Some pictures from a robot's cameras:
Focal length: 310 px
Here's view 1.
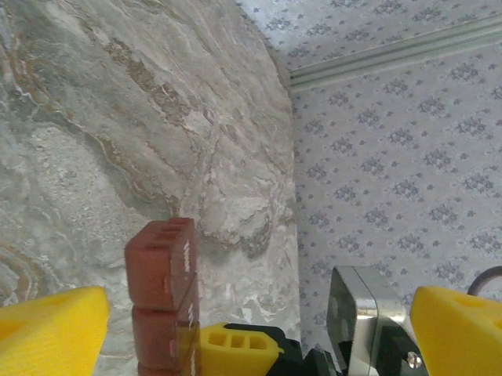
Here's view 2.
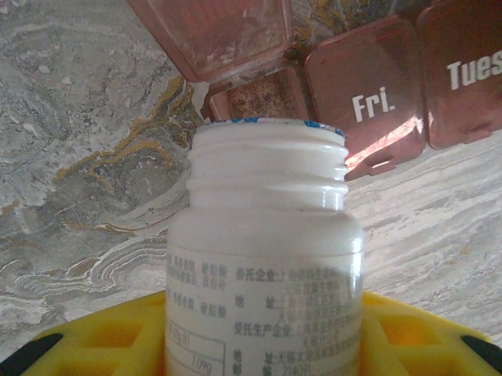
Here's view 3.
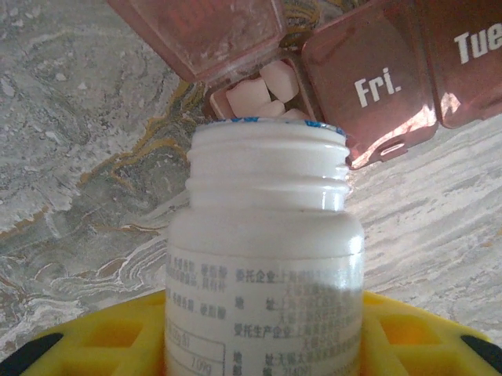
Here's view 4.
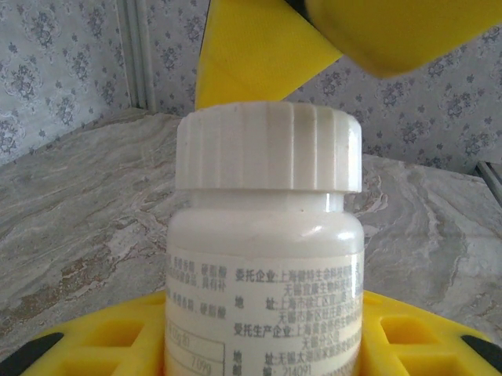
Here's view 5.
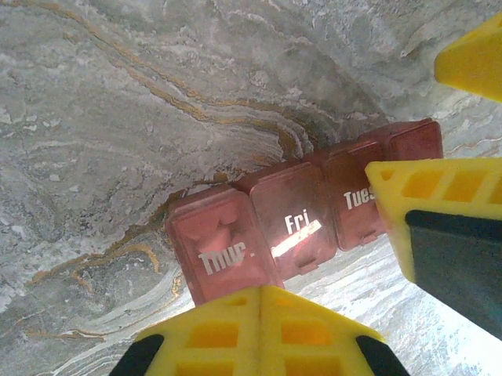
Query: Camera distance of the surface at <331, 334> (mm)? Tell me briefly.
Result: I'd estimate 62mm.
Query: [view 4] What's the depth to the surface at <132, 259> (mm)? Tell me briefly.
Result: That's 321mm.
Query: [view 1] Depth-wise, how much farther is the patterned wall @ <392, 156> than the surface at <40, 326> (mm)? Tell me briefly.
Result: Looks like 610mm.
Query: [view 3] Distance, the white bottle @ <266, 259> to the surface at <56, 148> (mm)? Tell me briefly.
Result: Roughly 96mm in a straight line.
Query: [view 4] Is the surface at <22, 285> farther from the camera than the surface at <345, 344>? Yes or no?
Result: yes
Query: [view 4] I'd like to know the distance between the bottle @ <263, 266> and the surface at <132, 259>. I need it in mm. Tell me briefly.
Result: About 307mm apart.
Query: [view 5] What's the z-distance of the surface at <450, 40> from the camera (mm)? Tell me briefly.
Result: I'd say 146mm.
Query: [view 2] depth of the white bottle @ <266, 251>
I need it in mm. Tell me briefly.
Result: It's 57mm away.
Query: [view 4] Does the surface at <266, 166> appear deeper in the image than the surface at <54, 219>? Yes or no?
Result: no
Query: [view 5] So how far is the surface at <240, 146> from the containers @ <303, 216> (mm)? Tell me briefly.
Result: 37mm
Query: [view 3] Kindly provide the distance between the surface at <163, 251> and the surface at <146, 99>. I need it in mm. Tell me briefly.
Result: Estimated: 63mm.
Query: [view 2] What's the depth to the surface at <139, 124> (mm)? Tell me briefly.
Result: Its depth is about 104mm.
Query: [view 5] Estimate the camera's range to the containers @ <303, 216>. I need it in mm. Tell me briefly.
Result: Looks like 111mm.
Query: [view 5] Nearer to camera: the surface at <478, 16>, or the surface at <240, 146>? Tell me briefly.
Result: That's the surface at <240, 146>.
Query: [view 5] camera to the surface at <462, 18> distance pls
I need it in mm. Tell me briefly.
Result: Roughly 146mm.
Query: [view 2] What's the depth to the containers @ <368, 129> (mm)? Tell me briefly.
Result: 85mm or so.
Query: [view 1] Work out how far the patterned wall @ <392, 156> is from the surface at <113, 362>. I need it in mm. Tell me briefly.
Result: Roughly 633mm in a straight line.
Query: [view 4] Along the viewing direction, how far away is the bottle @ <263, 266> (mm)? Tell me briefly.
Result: I'd estimate 49mm.
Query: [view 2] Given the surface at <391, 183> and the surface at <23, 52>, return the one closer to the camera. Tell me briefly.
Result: Should be the surface at <23, 52>.
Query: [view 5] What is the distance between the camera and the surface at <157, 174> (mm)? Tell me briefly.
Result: It's 114mm away.
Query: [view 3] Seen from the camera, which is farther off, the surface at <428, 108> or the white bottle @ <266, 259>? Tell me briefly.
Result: The surface at <428, 108>, it's more distant.
